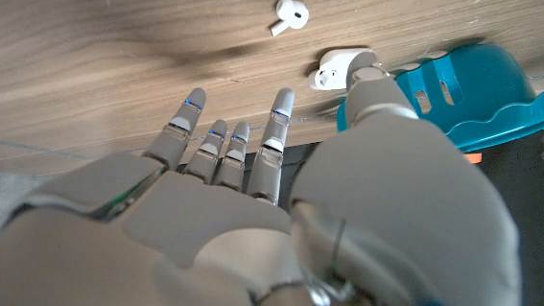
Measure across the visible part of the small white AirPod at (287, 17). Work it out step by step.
True size ≈ 2.4 cm
Edges: (276, 15), (306, 22)
Size in the image = √((306 − 276)² + (22 − 15)²) = 31 px
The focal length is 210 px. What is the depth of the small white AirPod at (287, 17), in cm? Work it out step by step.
Depth = focal length × true size / size in the image = 210 × 2.4 / 31 = 16.3 cm
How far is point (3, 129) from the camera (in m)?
0.286
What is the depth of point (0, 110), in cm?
24.0
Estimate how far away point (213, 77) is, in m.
0.233
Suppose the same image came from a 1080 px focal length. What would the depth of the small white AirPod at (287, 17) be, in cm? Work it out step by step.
Depth = focal length × true size / size in the image = 1080 × 2.4 / 31 = 83.6 cm
